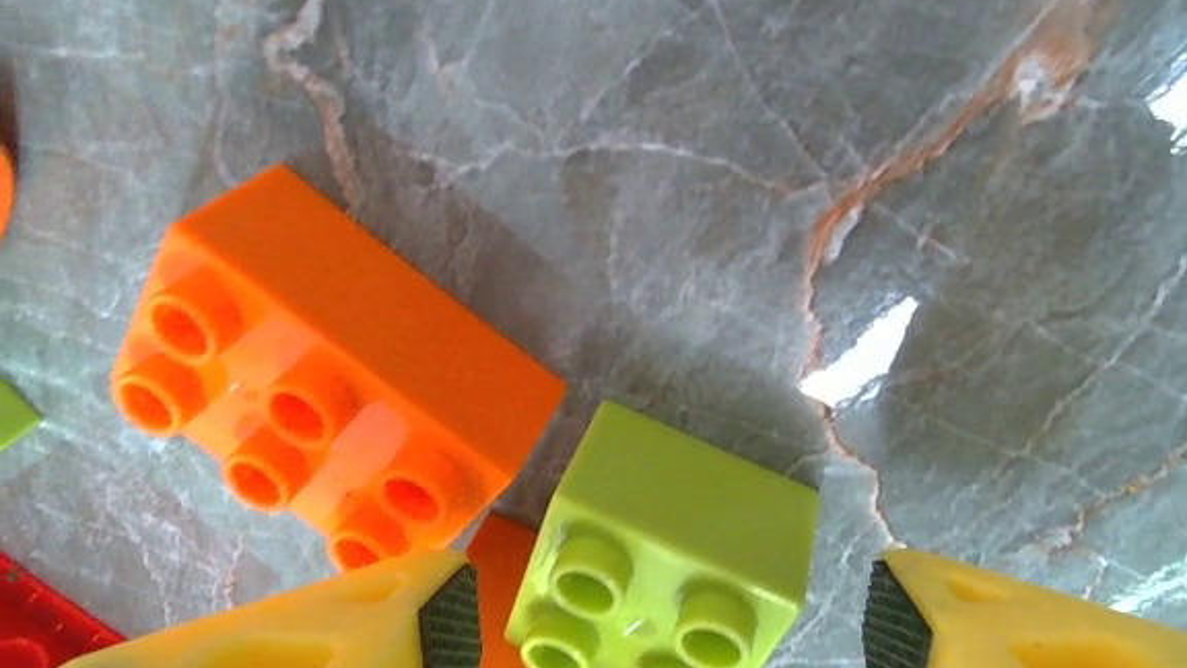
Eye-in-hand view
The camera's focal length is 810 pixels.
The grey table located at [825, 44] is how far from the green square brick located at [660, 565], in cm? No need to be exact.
6 centimetres
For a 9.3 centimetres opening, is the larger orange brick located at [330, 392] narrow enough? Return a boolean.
True
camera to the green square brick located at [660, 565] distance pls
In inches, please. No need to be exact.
4 inches
